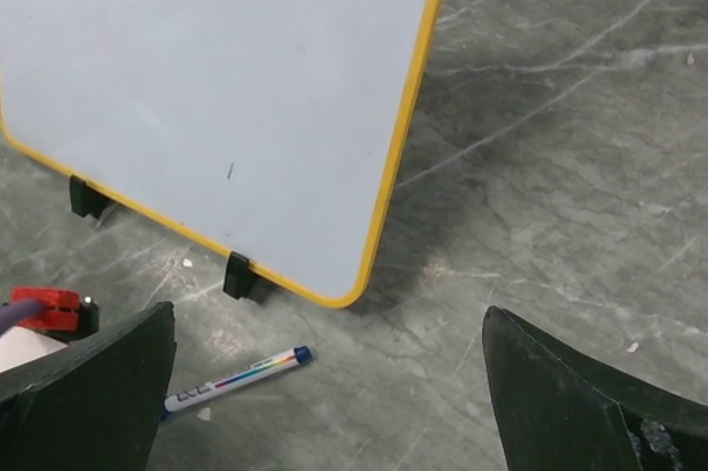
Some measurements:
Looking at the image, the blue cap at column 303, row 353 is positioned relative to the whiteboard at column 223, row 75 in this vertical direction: down.
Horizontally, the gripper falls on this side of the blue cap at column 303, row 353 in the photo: right
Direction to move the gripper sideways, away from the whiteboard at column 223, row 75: right.
